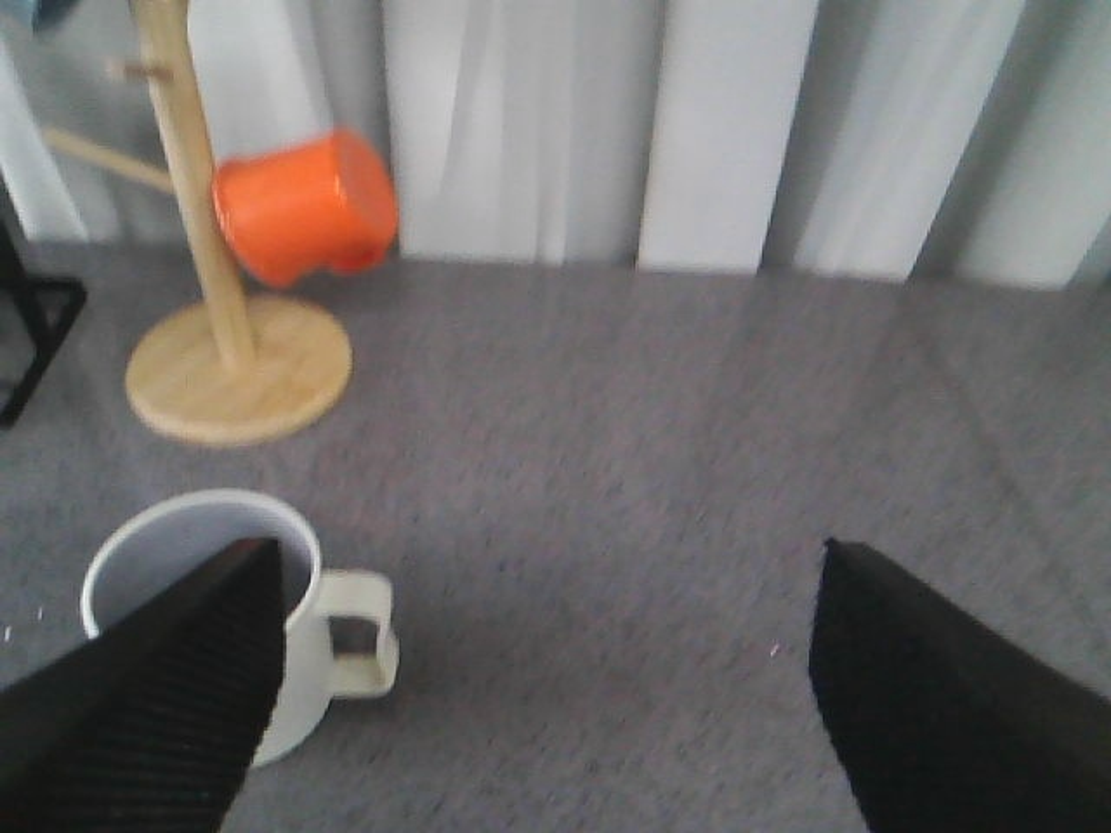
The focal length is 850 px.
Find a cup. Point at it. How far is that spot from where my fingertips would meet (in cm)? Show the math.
Where the fingertips would meet: pixel (571, 630), depth ≈ 11.7 cm
Cup: pixel (309, 207), depth ≈ 42.9 cm
Ahead = object depth - fingertip depth = 42.9 - 11.7 = 31.2 cm
Right of the fingertips ≈ -12.3 cm
Down from the fingertips ≈ -12.6 cm
Distance = √(ahead² + right² + down²) = √(31.2² + (-12.3)² + (-12.6)²) = 35.8 cm
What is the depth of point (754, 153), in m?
0.58
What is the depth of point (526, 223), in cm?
62.9
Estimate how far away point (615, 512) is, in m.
0.48
